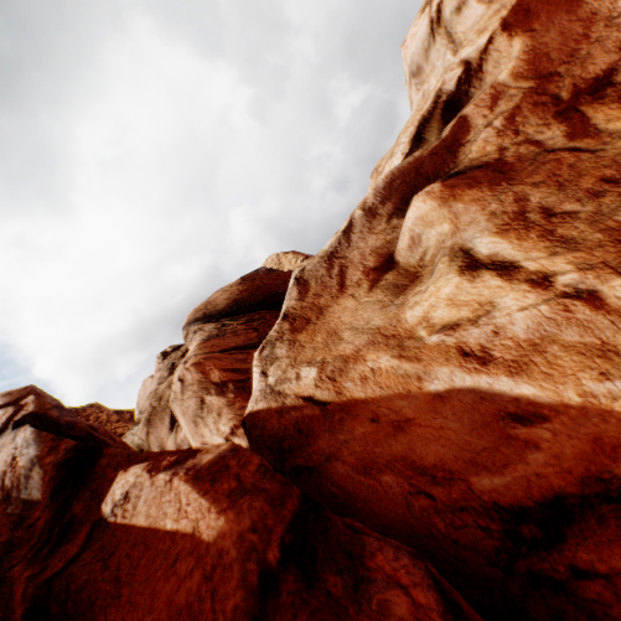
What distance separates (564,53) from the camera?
691cm

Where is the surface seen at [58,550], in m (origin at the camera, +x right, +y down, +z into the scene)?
(-2.32, 2.22, 3.57)

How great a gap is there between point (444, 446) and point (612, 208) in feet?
13.3

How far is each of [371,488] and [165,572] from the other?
10.3ft

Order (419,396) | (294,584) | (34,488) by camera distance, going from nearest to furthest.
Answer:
(294,584) → (34,488) → (419,396)

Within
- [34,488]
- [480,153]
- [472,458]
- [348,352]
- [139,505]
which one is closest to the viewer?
[139,505]

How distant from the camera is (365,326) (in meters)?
6.97

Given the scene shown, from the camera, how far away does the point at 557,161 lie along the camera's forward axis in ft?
21.0

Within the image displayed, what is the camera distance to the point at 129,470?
4.18 meters

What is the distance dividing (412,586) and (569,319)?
3.84m

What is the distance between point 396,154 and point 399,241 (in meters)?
2.60

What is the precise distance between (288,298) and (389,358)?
294cm

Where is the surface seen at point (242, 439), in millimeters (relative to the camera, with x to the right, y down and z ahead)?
(-1576, 2982, 9065)

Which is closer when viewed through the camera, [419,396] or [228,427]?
[419,396]

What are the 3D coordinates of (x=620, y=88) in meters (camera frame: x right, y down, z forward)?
(4.95, -3.54, 6.52)

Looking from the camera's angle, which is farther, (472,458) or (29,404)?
(29,404)

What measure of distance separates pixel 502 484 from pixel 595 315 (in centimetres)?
239

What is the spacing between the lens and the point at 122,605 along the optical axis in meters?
2.97

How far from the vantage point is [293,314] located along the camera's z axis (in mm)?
7991

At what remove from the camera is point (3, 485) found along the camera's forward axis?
443 centimetres

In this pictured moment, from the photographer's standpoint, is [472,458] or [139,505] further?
[472,458]

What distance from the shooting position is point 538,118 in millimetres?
6870

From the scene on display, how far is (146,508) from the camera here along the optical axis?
3.61 m
